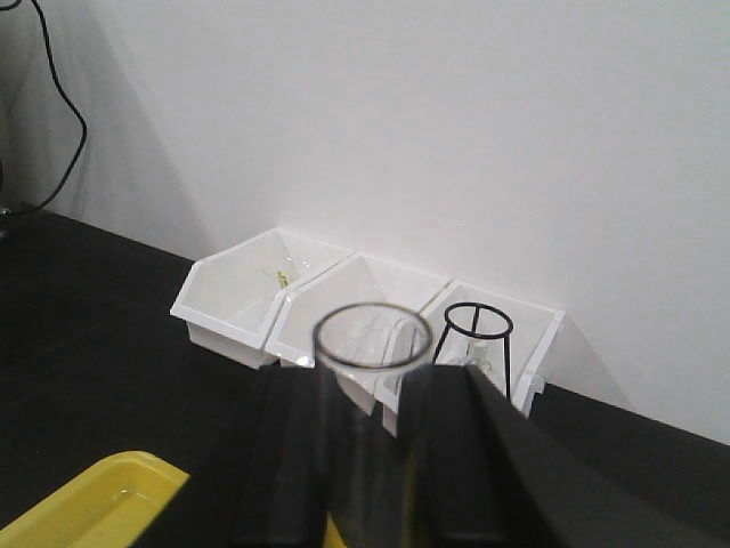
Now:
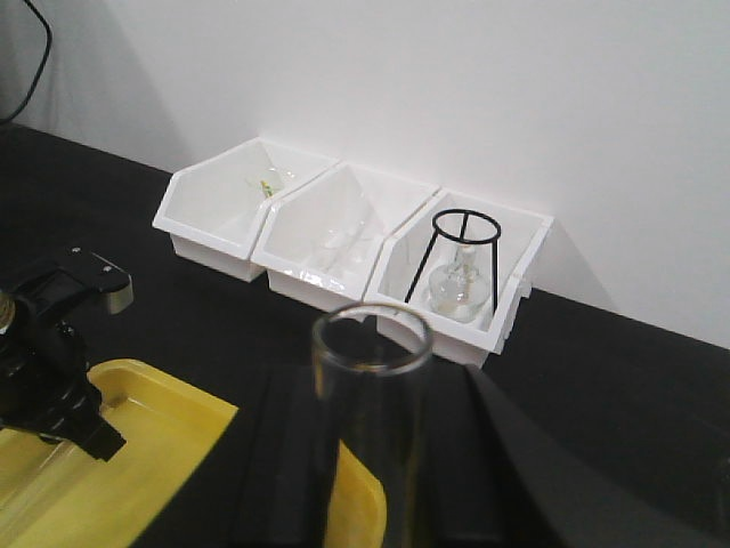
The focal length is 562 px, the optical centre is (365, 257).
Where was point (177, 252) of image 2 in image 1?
[192, 340]
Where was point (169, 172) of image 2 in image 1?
[190, 260]
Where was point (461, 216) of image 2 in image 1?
[472, 309]
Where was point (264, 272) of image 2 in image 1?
[276, 361]
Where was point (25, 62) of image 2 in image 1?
[60, 154]
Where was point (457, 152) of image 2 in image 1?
[468, 247]
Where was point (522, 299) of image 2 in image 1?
[536, 395]
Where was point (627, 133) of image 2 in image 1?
[633, 233]
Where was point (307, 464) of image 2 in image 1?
on the gripper
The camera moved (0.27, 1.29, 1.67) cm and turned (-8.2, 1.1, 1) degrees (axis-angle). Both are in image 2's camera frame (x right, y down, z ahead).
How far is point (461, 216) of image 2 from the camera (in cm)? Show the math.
Match in image 1: (472, 309)
Lens distortion: small
With the camera's turn undone = (472, 309) rotated by (8.2, -1.1, -1) degrees = (461, 227)
Shift in y = 227 − 216 = 11 px
Pixels from centre = 227 − 257 = -30 px
Depth = (focal length × move down − pixels from centre × move ahead) ÷ shift = (562 × 1.29 − (-30) × 1.67) ÷ 11 = (724.98 − (-50.1)) ÷ 11 = 775.08 ÷ 11 = 70.5 cm
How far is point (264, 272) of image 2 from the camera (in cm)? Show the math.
Match in image 1: (276, 361)
Lens distortion: small
With the camera's turn undone = (276, 361) rotated by (8.2, -1.1, -1) degrees = (268, 281)
Shift in y = 281 − 272 = 9 px, too small to triangulate
Estimated depth ≈ 77.1 cm
